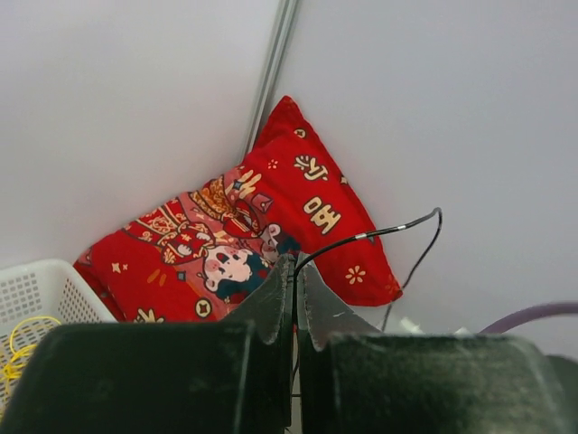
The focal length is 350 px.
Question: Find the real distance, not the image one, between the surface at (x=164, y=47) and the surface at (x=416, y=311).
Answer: 28.5 inches

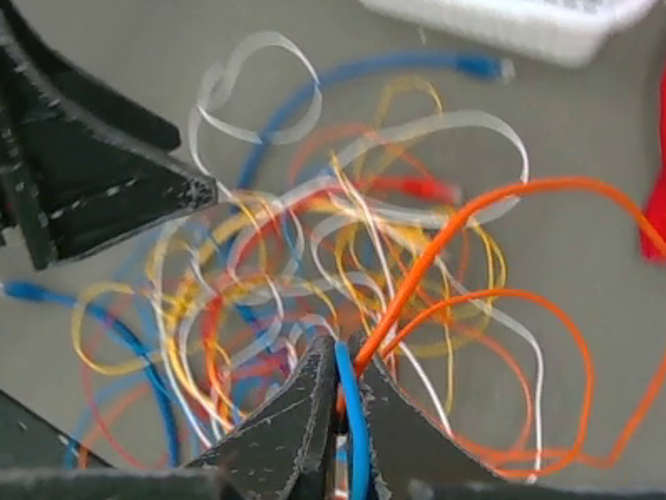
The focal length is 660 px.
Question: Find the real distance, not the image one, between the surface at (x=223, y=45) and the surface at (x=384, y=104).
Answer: 6.4 inches

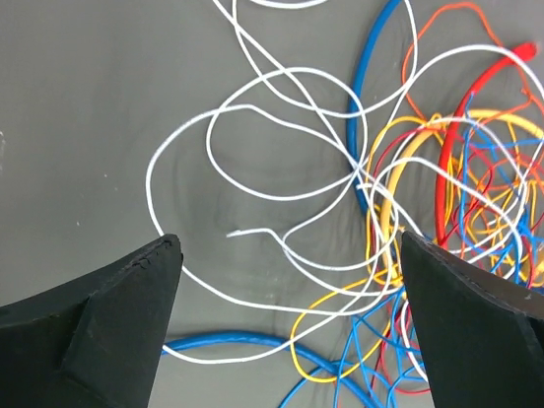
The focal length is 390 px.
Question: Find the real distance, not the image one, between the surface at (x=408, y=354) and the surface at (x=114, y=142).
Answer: 9.4 inches

